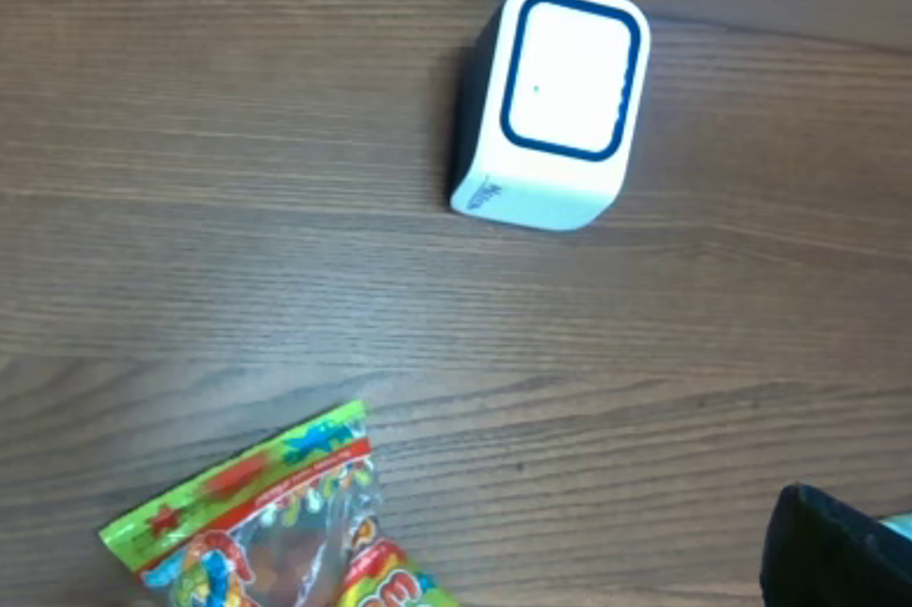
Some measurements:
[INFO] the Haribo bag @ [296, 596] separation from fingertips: 294 mm
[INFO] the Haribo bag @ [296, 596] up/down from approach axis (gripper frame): 230 mm down
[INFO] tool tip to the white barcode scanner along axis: 345 mm
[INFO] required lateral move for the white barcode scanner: right
